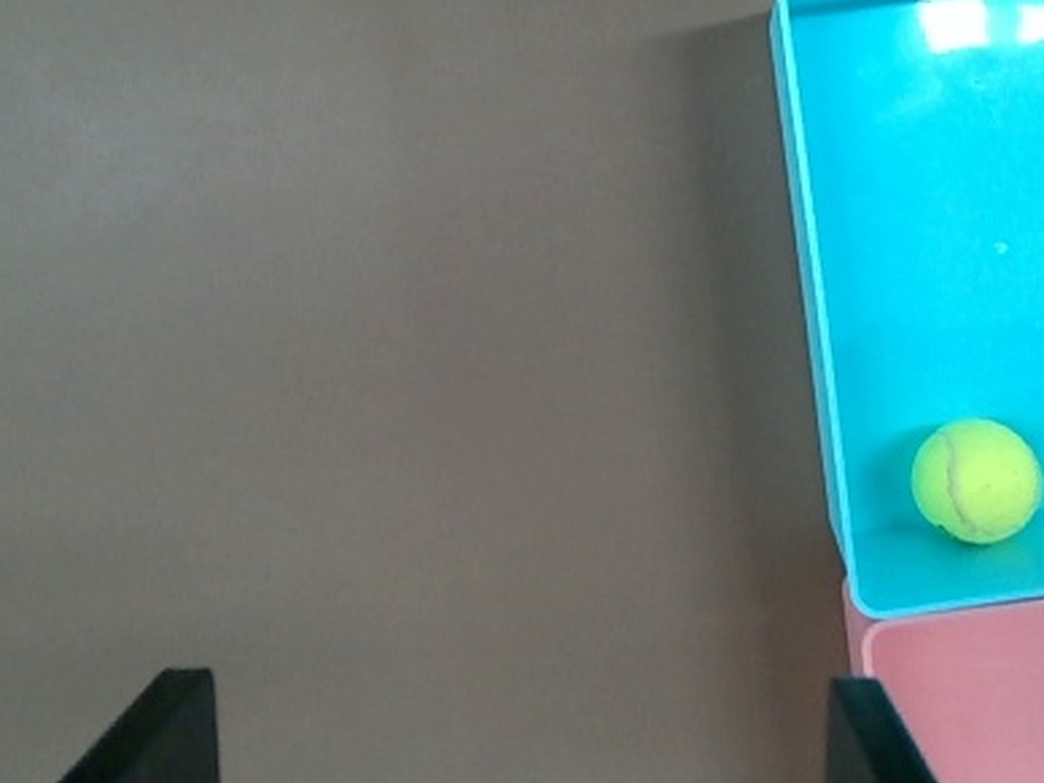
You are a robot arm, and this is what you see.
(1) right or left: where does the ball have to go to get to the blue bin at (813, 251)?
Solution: left
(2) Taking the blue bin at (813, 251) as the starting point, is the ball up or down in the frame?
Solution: down
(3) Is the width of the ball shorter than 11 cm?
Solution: Yes.
